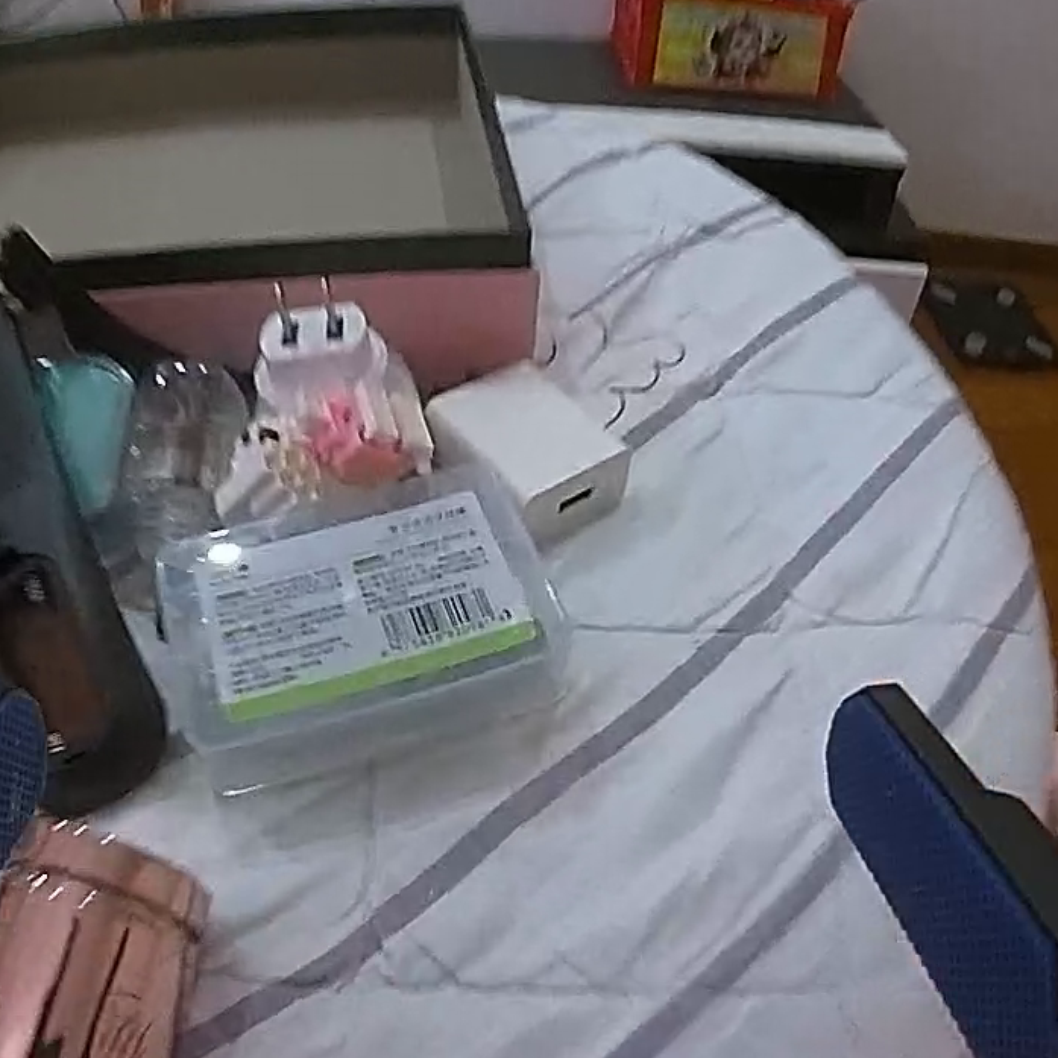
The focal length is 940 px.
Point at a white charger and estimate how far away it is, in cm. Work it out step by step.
Location: (548, 460)
Endpoints: (458, 387), (611, 509)
Apparent span = sqrt((611 - 458)^2 + (509 - 387)^2) = 196 px
Actual span: about 5.9 cm
Depth = focal length * actual span / apparent span = 940 * 5.9 / 196 = 28.3 cm
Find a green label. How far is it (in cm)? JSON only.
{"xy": [366, 635], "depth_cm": 20.5}
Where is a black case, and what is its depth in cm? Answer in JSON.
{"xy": [25, 559], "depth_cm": 22.0}
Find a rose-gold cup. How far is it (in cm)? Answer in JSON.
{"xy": [78, 969], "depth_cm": 14.2}
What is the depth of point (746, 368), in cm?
31.8
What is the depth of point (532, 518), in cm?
25.4
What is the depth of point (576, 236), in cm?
37.9
